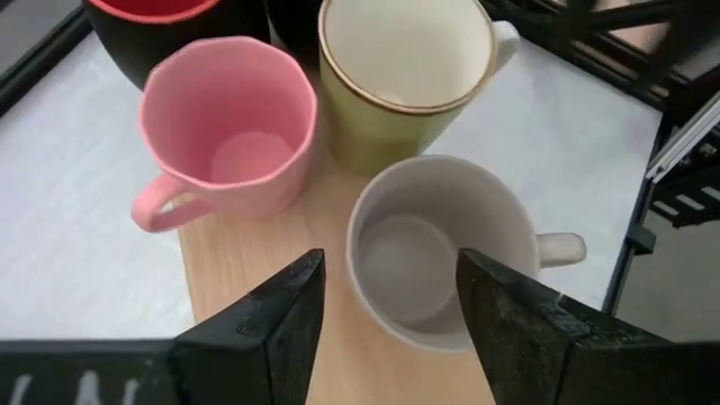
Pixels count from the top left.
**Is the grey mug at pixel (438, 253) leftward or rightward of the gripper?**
Right.

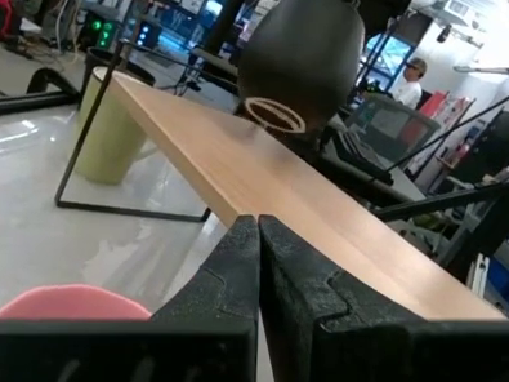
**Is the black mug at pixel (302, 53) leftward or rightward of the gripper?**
Right.

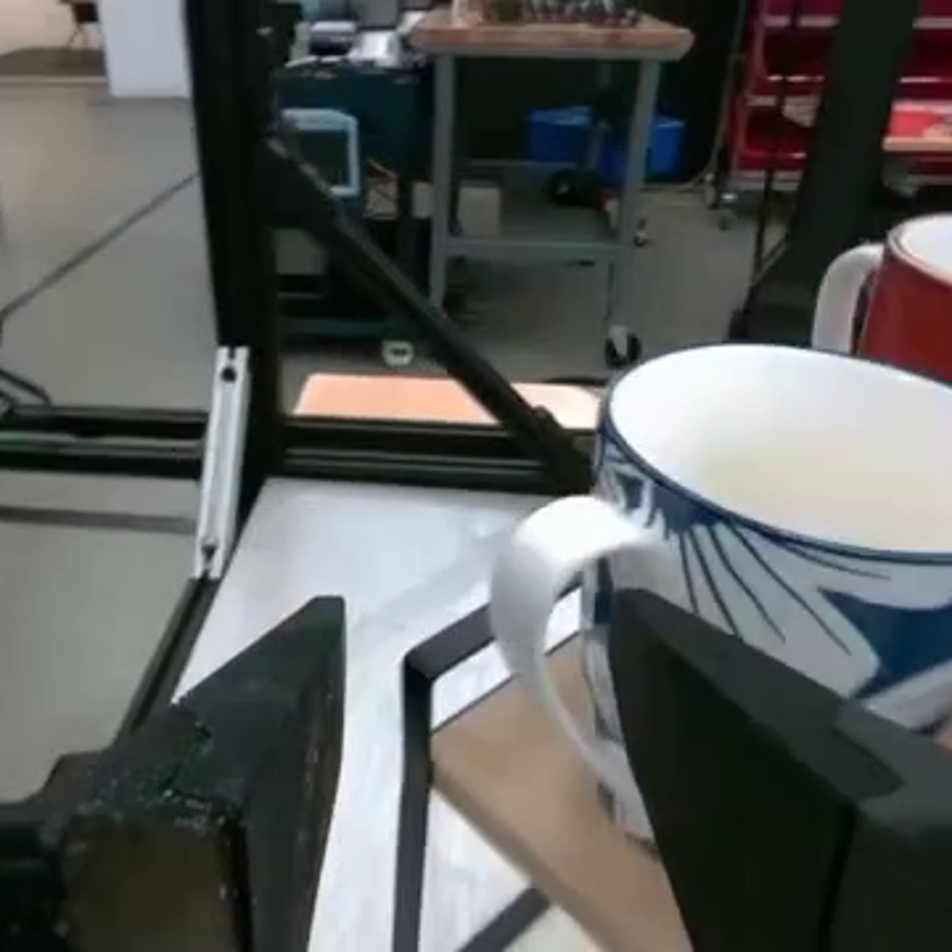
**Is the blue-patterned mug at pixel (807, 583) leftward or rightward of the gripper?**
Right.

